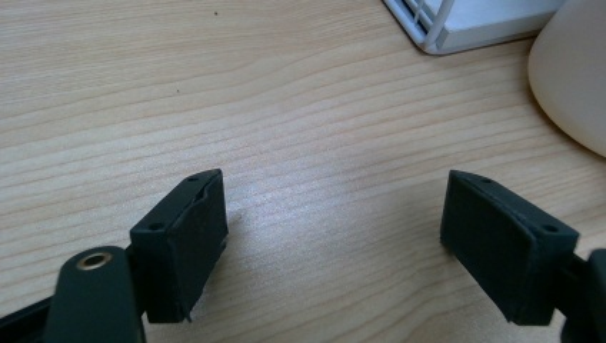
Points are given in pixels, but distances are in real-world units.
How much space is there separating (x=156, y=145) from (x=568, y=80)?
156mm

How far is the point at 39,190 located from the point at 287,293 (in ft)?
0.318

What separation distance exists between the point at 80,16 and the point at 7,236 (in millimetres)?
120

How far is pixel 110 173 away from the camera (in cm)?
11.5

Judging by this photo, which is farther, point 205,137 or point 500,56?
point 500,56

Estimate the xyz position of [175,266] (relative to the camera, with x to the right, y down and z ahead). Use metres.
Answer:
(-0.025, 0.019, 0.061)

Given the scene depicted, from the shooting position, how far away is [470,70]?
14.1cm

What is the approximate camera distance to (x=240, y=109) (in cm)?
13.0

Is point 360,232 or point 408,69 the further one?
point 408,69

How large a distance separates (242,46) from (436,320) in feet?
0.452

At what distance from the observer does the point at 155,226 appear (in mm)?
62

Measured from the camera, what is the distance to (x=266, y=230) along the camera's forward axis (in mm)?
104

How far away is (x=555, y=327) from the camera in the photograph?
0.081 meters

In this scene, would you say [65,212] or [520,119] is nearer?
[65,212]

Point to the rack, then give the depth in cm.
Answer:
[463,22], 13.3 cm

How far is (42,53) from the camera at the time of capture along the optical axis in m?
0.146

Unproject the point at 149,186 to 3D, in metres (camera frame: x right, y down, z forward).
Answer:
(-0.056, 0.005, 0.112)

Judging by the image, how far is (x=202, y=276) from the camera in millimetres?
73
